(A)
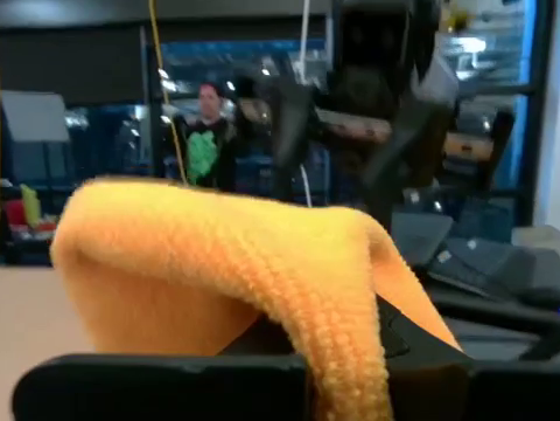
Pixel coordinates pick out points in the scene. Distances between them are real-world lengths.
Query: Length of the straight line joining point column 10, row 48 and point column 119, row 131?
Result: about 1.1 meters
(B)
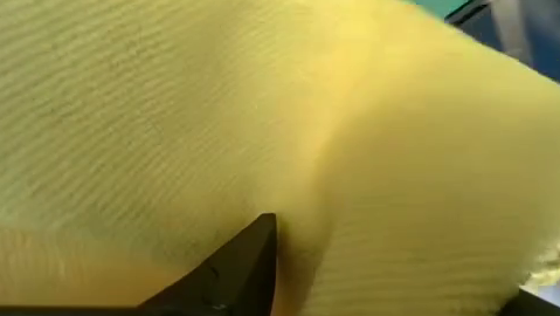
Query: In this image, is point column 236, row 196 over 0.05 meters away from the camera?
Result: yes
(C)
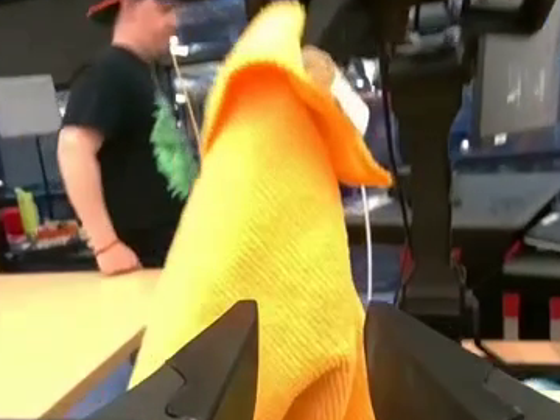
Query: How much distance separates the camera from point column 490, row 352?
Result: about 0.7 meters
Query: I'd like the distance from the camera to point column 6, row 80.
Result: about 3.2 meters
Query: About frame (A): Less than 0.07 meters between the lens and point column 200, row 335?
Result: no
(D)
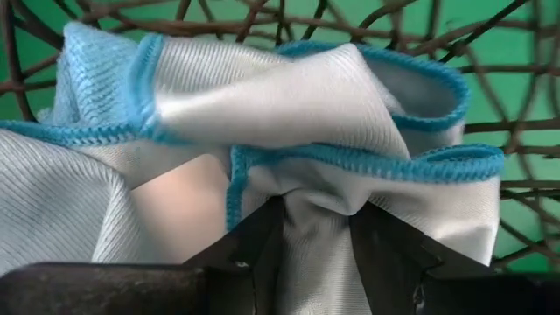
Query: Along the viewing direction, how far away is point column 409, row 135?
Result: about 0.1 meters
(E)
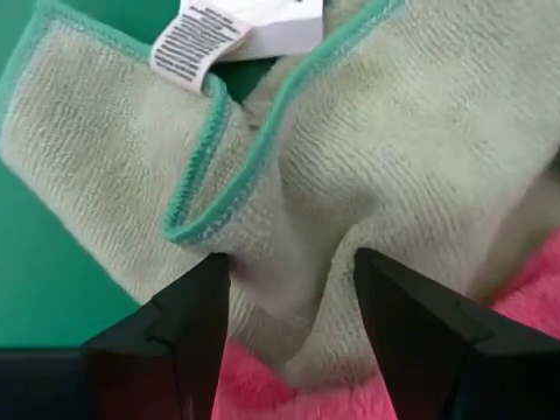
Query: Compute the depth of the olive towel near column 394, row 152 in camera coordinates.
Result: about 0.1 meters
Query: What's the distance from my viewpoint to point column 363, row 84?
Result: about 0.1 meters
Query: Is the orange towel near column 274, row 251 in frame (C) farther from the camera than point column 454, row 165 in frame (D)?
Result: yes
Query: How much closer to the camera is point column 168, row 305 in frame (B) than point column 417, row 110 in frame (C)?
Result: 0.5 meters
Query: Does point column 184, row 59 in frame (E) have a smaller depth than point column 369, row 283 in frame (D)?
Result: no
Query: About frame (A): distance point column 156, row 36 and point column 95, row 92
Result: about 0.7 meters
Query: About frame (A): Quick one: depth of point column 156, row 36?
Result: about 3.0 meters
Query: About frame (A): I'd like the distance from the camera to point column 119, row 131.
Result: about 3.1 meters
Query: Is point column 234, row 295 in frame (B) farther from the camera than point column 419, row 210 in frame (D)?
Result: no
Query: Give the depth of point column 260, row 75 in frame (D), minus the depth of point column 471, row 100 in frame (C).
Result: -0.7 meters
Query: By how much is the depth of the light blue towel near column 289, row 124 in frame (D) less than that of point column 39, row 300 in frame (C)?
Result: 1.0 meters
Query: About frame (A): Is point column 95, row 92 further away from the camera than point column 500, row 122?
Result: yes
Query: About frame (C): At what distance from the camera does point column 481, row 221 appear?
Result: about 0.9 meters
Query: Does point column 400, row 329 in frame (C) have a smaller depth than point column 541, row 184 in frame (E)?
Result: yes
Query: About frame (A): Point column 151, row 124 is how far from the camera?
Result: about 3.1 meters
